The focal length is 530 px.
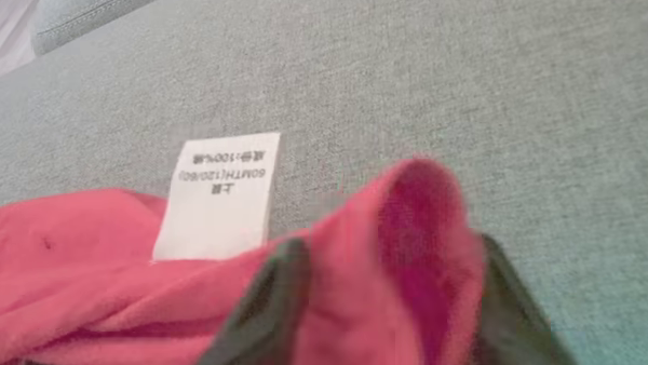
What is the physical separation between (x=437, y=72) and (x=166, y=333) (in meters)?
0.12

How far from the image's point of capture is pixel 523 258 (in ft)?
0.42

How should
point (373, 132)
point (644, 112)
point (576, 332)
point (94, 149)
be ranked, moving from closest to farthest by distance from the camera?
point (576, 332)
point (644, 112)
point (373, 132)
point (94, 149)

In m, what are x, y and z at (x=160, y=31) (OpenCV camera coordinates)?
(-0.093, -0.087, 0.322)

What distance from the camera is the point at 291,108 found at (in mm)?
207

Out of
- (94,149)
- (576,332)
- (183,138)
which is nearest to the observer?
(576,332)

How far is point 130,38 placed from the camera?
0.34 metres

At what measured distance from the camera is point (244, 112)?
219 millimetres

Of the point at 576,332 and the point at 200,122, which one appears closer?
the point at 576,332

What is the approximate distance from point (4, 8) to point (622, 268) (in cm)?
258.2

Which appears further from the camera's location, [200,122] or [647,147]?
[200,122]

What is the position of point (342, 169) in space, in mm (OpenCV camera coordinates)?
(6, -4, 174)

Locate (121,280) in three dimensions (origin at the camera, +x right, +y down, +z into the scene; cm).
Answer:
(-5.1, 2.5, 13.9)

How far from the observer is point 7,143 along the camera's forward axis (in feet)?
1.05

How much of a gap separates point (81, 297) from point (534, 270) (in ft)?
0.38

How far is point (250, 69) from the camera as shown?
0.24 m

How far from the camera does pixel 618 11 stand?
16.2 centimetres

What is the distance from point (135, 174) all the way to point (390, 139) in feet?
0.37

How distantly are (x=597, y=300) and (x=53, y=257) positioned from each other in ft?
0.56

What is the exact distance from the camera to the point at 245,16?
0.909 feet

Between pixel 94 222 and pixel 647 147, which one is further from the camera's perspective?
pixel 94 222

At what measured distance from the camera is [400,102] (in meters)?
0.18

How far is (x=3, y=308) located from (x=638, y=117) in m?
0.19
